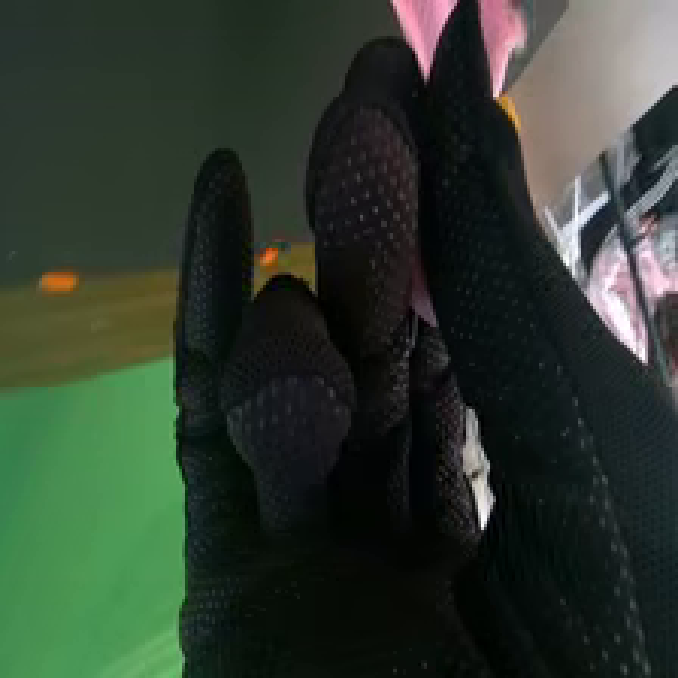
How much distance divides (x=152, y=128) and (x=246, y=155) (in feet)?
0.181

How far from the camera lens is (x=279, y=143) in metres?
0.226

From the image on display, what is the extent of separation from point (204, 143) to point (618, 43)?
326 mm

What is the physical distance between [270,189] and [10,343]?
20.5 cm

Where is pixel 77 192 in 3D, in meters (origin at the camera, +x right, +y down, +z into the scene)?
(-0.148, -0.046, 0.190)

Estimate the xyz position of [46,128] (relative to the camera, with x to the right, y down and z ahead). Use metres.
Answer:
(-0.140, -0.056, 0.161)

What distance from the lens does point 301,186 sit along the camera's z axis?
0.260 meters

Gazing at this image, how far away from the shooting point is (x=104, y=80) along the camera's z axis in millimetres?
157

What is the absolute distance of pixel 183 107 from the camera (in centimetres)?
18.2

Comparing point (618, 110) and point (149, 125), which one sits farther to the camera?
point (618, 110)

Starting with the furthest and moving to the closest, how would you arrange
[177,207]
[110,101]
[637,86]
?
[637,86] > [177,207] > [110,101]

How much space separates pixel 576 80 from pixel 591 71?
0.037 feet

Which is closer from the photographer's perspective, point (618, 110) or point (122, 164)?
point (122, 164)

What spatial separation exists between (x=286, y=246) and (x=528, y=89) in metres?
0.217

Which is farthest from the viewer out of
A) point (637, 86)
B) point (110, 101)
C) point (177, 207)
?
point (637, 86)

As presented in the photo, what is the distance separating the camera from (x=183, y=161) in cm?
20.5

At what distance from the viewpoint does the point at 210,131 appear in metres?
0.198

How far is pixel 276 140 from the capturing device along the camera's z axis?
0.728 feet

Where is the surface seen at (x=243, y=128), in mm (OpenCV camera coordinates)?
(-60, -71, 206)

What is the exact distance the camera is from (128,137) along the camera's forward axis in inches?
7.11

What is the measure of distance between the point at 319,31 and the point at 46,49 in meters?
0.121

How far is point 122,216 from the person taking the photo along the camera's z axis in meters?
0.214
